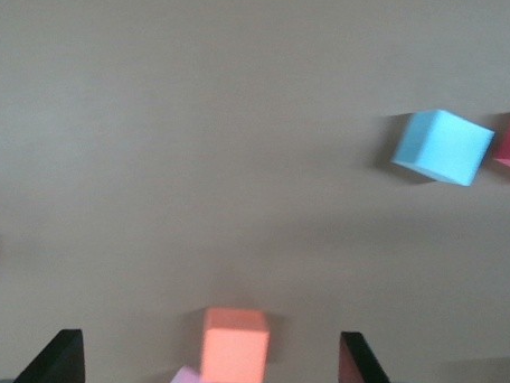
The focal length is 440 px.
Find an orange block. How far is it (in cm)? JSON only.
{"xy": [236, 338], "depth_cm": 44.6}
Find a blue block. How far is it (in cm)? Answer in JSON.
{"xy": [442, 145], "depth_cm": 43.1}
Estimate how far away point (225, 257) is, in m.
0.497
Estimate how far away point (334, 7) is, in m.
0.469
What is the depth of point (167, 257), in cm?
49.4
